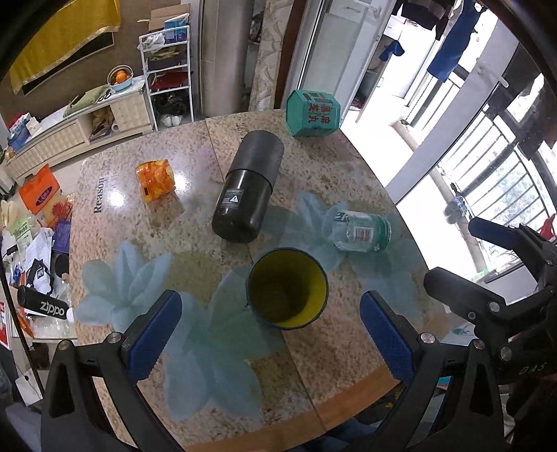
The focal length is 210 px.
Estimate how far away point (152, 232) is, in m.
0.301
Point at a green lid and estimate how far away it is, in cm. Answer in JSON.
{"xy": [382, 233], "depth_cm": 29.7}
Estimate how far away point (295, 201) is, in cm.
36.9
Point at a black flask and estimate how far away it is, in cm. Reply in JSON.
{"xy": [248, 192], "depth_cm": 27.6}
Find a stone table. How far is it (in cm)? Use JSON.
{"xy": [195, 150], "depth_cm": 38.7}
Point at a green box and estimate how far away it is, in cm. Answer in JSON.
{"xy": [312, 113], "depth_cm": 37.8}
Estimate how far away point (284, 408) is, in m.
0.220
